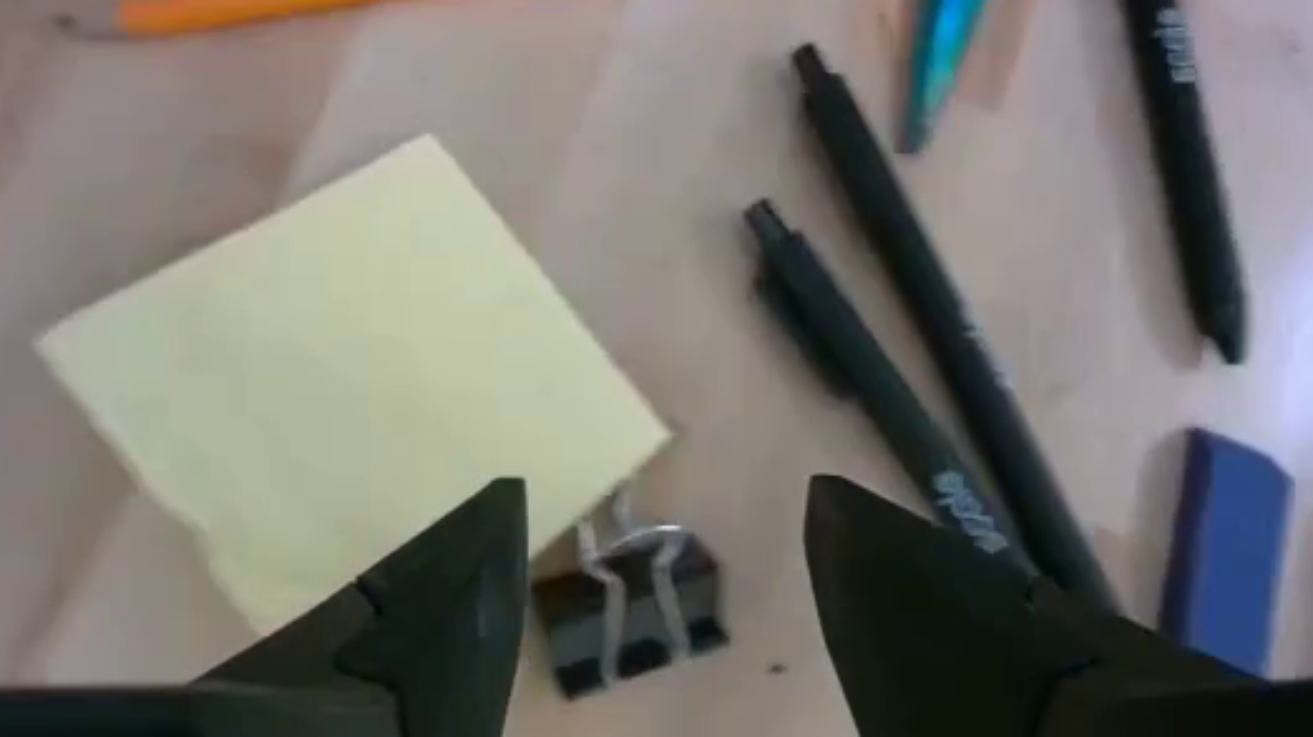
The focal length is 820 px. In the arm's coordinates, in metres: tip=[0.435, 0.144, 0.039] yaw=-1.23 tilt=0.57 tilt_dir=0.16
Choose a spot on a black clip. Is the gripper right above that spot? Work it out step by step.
Black clip: at (625, 622)
Spot straight below the gripper: (636, 534)
Gap right in the picture ≈ -0.002 m
Gap up in the picture ≈ -0.015 m
Picture right, in the arm's axes = (cos(yaw), sin(yaw)) = (cos(-1.23), sin(-1.23)) = (0.334, -0.942)
Picture up, in the arm's axes = (-sin(yaw), cos(yaw)) = (0.942, 0.334)
Move = gap right · picture right + gap up · picture up = -0.002 · (0.334, -0.942) + (-0.015) · (0.942, 0.334) = (-0.015, -0.003) m
New position = tip + move = (0.435, 0.144) + (-0.015, -0.003) = (0.420, 0.141) m
Distance to move = √((-0.015)² + (-0.003)²) = 0.015 m
Lined up (within 0.02 m)? 0.015 < 0.02, so yes
